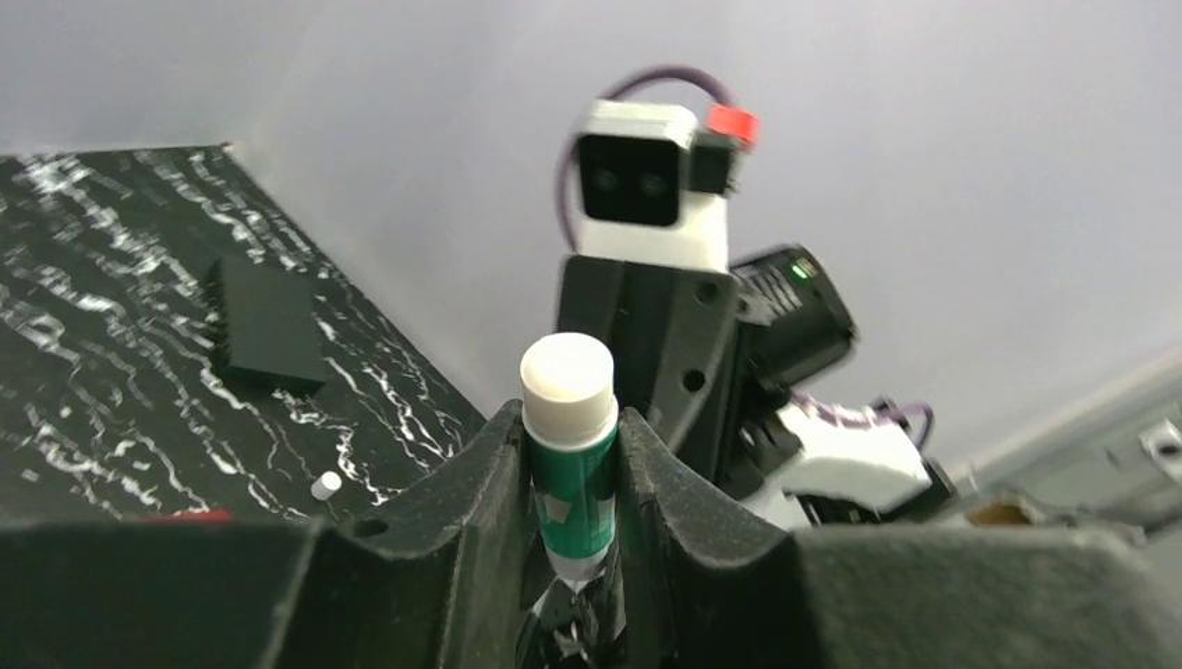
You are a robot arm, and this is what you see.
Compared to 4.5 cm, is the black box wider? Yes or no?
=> yes
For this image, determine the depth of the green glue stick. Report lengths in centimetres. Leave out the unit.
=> 12
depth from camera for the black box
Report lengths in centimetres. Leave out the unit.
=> 62
